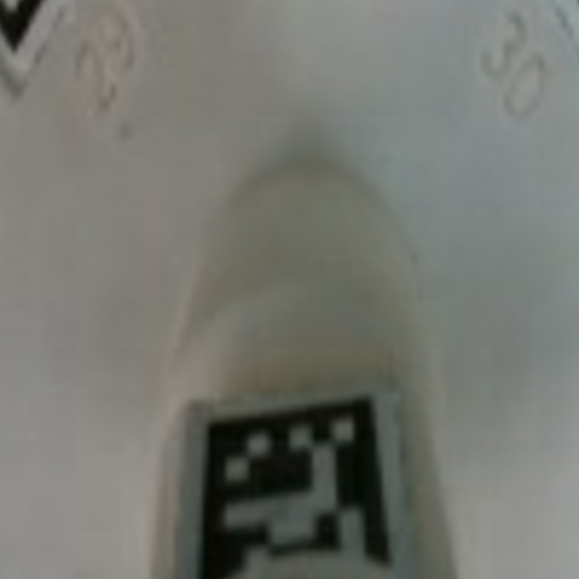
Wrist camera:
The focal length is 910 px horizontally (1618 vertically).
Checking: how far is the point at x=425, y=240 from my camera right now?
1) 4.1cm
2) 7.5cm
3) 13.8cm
3
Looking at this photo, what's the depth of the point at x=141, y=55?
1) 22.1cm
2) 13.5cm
2
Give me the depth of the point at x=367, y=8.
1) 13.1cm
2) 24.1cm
1
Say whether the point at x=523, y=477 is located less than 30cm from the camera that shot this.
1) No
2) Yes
2
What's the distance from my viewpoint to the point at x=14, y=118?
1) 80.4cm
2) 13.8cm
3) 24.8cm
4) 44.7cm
2
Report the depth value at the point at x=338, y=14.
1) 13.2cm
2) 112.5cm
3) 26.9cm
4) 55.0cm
1
